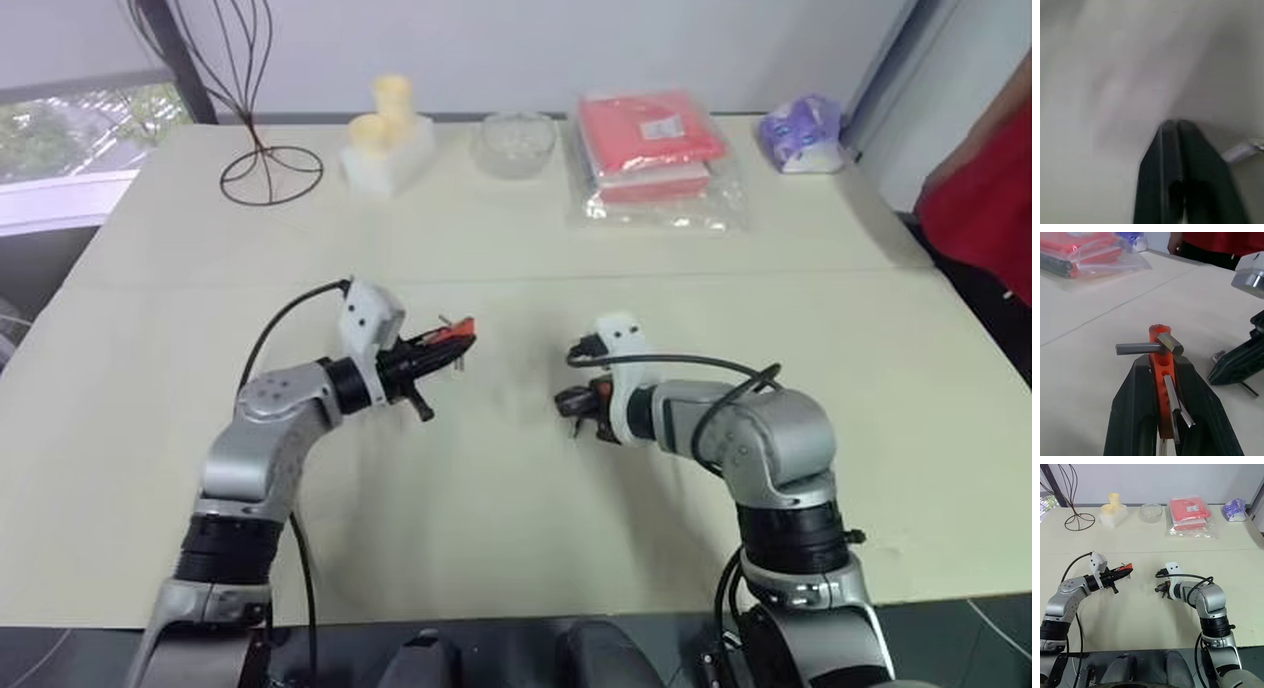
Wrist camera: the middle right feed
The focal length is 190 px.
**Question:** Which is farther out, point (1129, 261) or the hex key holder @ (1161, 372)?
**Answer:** point (1129, 261)

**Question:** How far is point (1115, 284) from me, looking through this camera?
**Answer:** about 37.7 centimetres

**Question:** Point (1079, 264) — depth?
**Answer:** about 32.9 centimetres

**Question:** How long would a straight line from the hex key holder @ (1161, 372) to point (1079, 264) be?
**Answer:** about 32.9 centimetres

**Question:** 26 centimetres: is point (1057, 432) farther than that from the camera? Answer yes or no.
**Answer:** no

